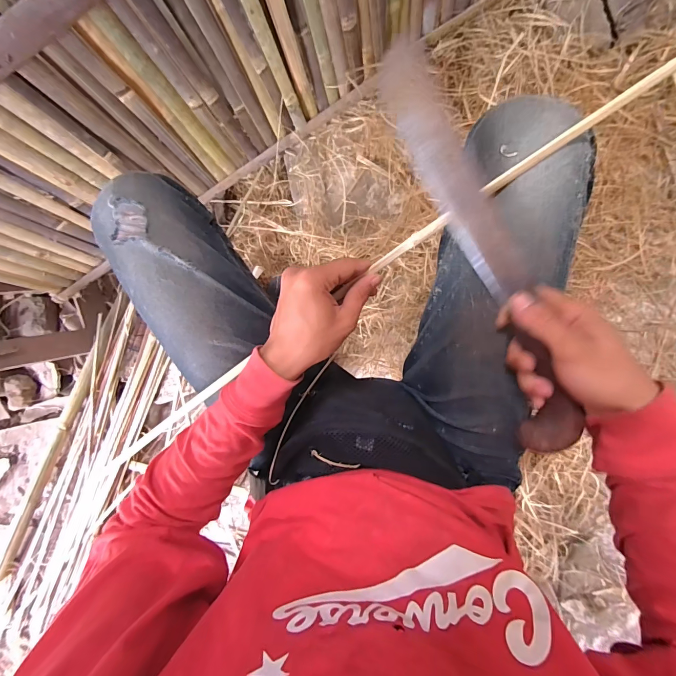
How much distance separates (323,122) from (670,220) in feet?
2.585

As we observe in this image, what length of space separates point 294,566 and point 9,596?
1.070 metres

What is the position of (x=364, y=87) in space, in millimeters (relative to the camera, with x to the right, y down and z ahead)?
(61, -567, 793)

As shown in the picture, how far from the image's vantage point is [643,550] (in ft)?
1.034

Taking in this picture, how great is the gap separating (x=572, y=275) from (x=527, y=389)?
57.2cm

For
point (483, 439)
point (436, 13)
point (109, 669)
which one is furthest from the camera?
point (436, 13)

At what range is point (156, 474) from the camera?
0.361 metres

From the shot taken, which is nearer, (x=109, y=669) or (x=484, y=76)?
(x=109, y=669)

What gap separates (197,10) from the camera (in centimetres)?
51.6

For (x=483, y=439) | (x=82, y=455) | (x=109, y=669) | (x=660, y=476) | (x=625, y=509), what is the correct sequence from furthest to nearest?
(x=82, y=455), (x=483, y=439), (x=625, y=509), (x=660, y=476), (x=109, y=669)

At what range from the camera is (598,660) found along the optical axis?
0.958 feet

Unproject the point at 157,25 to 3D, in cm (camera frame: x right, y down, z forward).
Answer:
(-25.8, -44.6, 50.1)

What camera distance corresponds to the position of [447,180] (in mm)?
332

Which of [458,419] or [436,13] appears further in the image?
[436,13]

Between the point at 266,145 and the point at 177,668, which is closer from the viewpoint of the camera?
the point at 177,668

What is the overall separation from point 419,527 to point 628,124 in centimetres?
93.4

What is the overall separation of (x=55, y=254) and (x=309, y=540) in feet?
2.716

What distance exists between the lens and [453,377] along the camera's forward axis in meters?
0.403

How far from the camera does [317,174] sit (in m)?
0.863

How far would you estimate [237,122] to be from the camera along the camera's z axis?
73.6cm

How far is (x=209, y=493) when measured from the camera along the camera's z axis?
36.2 centimetres

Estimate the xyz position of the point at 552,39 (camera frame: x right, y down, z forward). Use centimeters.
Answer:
(45.9, -63.8, 74.9)

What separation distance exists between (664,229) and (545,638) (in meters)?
0.842
